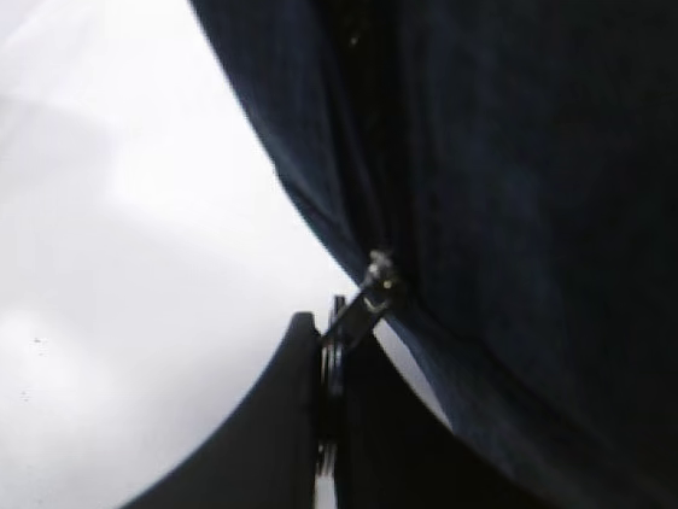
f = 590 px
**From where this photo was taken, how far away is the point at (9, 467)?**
Roughly 7.7 in.

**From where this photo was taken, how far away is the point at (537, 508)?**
Roughly 2.4 in.

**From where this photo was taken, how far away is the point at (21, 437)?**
Roughly 7.9 in.

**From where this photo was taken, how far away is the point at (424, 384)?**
Roughly 6.6 in.

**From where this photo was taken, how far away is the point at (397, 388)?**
Roughly 3.5 in.

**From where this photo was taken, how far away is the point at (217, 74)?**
Roughly 10.8 in.

